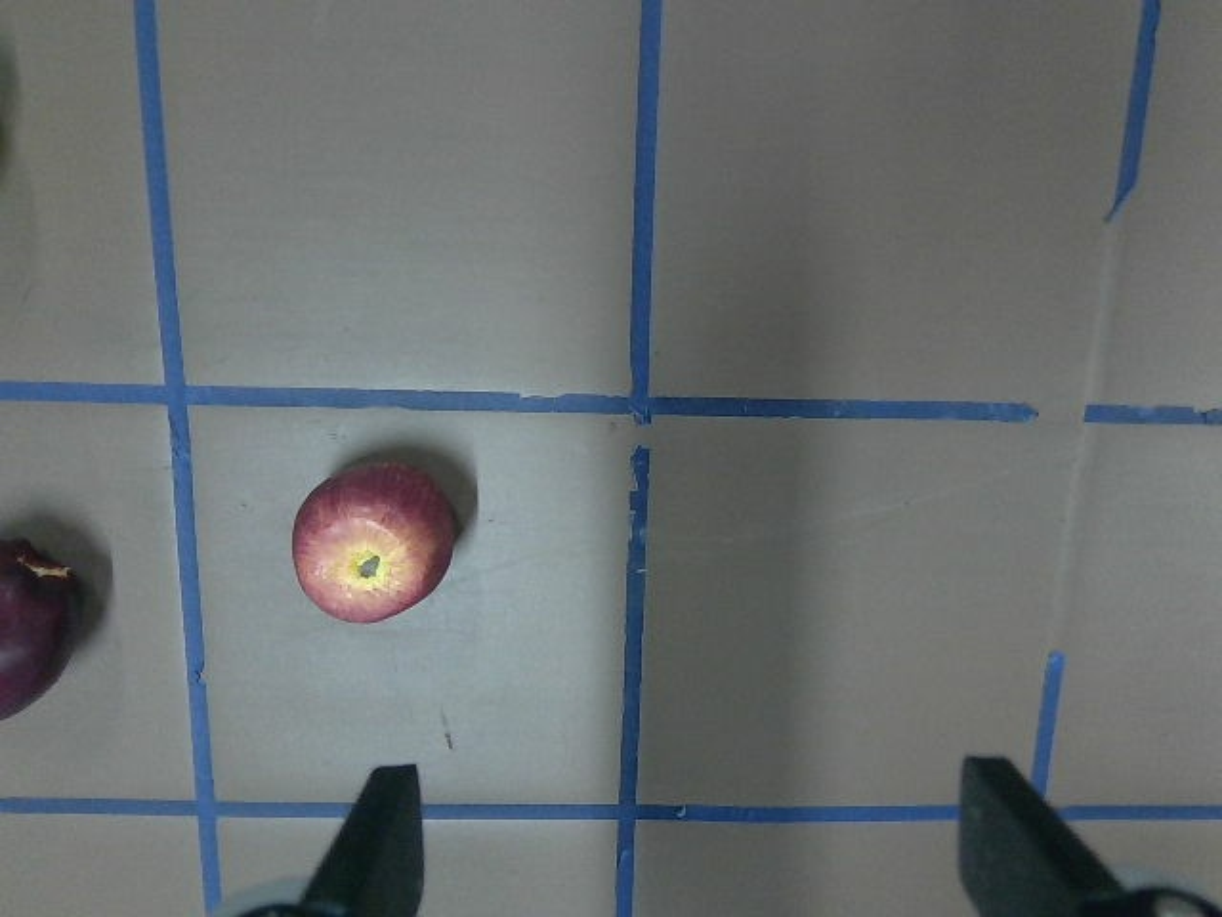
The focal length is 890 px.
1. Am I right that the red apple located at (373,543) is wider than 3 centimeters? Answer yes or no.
yes
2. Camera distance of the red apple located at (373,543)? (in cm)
40.8
